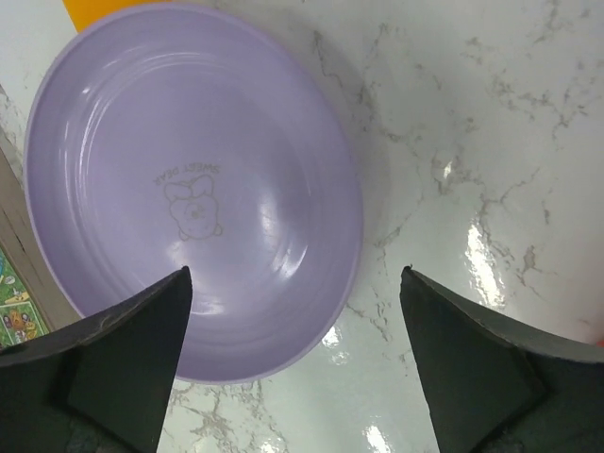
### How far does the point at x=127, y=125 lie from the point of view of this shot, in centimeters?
21.7 centimeters

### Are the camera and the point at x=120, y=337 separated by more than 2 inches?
Yes

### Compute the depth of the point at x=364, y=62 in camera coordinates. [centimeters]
17.3 centimeters

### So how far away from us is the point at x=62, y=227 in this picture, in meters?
0.226 meters

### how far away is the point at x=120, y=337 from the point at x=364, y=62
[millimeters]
153 millimeters

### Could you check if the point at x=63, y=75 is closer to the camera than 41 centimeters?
Yes

